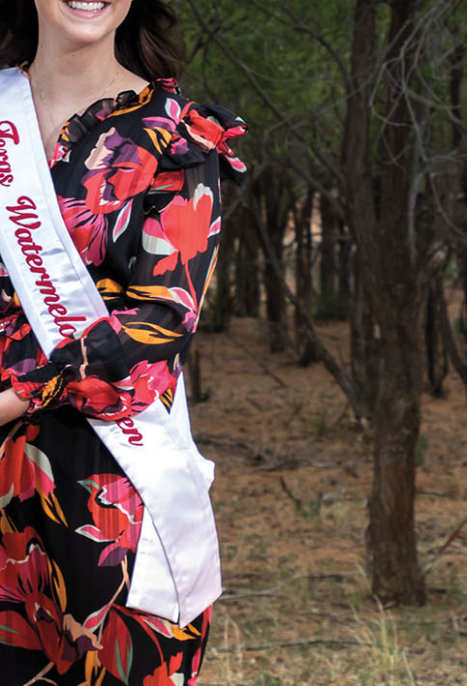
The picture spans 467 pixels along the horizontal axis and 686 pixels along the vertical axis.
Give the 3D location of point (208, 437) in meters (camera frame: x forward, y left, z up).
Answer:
(16.09, 0.23, -0.88)

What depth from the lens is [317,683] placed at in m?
7.72

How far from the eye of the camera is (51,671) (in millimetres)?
2957

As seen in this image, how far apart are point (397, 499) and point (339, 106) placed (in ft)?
16.0

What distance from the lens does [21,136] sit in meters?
3.05

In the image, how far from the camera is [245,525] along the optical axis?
12421mm

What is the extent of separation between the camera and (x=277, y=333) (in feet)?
72.7

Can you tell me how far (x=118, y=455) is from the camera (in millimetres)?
2902

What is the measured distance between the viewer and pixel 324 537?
11940 millimetres

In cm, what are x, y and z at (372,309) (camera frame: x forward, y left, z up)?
(944, -75, 18)

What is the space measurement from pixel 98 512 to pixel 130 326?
12.5 inches

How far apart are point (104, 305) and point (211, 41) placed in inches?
375

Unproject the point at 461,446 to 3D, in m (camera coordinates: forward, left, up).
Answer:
(16.57, -2.19, -0.99)

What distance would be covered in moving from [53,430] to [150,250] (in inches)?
13.8

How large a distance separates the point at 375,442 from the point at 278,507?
392cm

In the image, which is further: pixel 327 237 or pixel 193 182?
pixel 327 237

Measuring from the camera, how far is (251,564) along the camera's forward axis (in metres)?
11.0

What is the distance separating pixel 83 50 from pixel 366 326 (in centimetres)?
1345

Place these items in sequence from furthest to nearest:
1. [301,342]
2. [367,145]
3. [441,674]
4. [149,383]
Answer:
[301,342] > [367,145] > [441,674] > [149,383]

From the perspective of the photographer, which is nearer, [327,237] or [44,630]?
[44,630]

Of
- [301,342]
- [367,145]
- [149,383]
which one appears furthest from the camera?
[301,342]

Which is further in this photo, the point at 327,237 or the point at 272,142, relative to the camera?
the point at 327,237

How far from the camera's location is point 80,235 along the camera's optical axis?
118 inches
